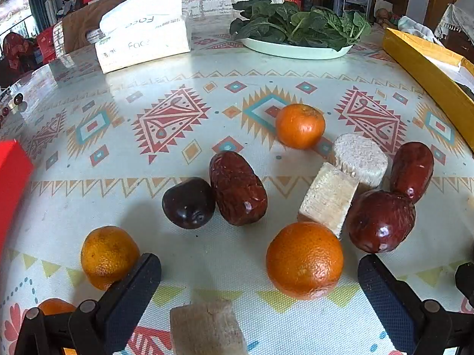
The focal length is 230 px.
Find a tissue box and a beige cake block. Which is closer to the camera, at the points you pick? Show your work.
Tissue box: pixel (154, 37), depth: about 24.2 cm
Beige cake block: pixel (327, 201), depth: about 10.3 cm
Depths: 10.3 < 24.2
Closer to the camera: beige cake block
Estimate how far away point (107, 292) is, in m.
0.069
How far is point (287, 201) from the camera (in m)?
0.136
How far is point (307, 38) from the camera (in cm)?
23.5
